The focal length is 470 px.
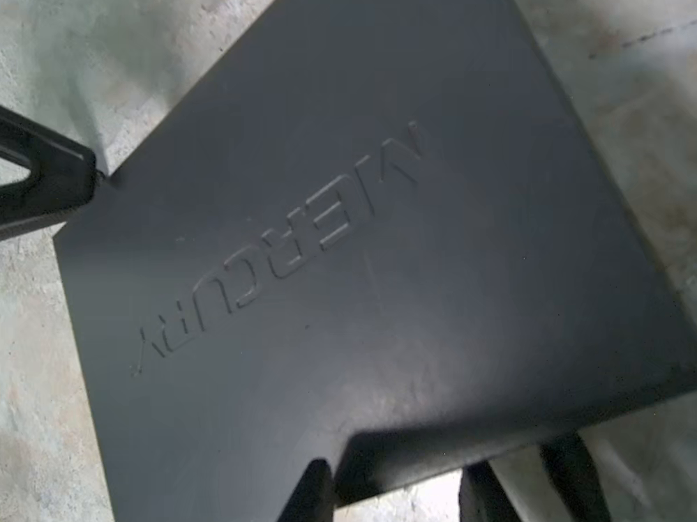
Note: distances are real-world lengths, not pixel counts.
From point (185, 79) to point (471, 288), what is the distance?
0.13 meters

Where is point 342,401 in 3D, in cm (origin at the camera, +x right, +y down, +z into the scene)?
(0.0, 2.7, 10.3)

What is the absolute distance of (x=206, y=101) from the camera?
12.6cm

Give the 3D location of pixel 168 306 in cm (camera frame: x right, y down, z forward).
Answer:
(-4.9, 1.1, 13.8)

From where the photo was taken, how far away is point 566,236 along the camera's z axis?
7.5cm

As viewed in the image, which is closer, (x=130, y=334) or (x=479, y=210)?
(x=479, y=210)

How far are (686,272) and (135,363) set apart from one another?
0.14 metres

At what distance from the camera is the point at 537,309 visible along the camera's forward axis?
3.06 inches

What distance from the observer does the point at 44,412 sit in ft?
0.77

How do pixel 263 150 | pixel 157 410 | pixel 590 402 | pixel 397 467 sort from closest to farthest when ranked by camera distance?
pixel 590 402
pixel 397 467
pixel 263 150
pixel 157 410

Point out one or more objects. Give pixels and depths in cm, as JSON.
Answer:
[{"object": "black round plug", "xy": [574, 484], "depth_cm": 9.6}]

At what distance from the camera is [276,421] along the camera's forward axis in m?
0.11

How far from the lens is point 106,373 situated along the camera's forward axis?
0.16m

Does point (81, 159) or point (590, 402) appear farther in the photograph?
point (81, 159)

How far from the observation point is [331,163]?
10.4 cm

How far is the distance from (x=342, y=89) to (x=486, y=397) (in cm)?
6.5

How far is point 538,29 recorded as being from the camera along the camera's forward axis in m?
0.10

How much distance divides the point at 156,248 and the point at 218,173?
3.1cm
